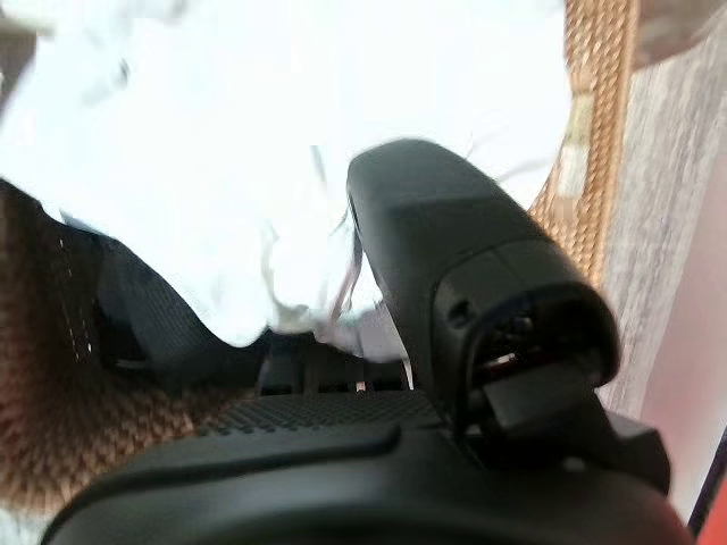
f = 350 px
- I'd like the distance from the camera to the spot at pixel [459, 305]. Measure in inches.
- about 2.0 inches
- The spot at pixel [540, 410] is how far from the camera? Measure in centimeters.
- about 4.7 centimeters
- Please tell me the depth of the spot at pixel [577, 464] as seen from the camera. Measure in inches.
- about 1.9 inches
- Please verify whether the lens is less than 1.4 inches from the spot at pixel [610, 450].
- no
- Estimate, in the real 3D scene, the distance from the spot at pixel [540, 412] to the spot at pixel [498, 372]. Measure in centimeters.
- about 0.7 centimeters
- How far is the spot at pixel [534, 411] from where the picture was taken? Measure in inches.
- about 1.8 inches
